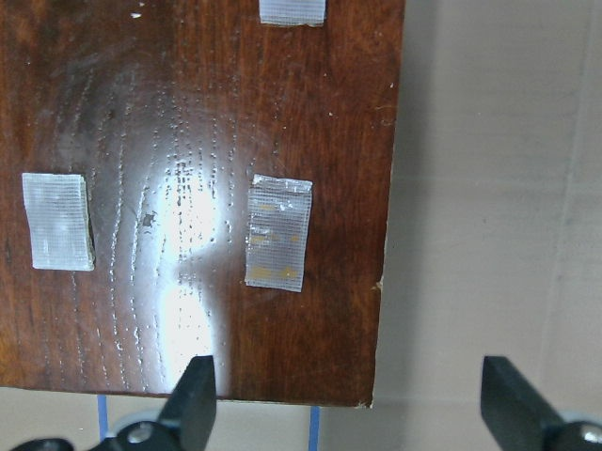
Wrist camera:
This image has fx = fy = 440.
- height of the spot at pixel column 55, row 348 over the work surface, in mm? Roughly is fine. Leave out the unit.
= 207
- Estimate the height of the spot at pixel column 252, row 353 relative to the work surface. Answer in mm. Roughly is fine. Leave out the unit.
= 206
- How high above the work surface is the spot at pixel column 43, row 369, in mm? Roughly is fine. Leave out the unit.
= 207
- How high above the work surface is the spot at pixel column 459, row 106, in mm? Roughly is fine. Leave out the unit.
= 0
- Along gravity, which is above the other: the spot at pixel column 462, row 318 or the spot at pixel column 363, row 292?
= spot at pixel column 363, row 292
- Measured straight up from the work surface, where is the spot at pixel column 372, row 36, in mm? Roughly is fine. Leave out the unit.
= 202
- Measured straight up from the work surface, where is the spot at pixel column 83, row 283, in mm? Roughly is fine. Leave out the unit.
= 206
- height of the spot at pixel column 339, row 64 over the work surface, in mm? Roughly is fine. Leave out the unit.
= 202
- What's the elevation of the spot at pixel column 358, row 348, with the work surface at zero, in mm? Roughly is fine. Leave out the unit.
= 206
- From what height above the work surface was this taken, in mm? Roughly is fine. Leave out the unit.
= 434
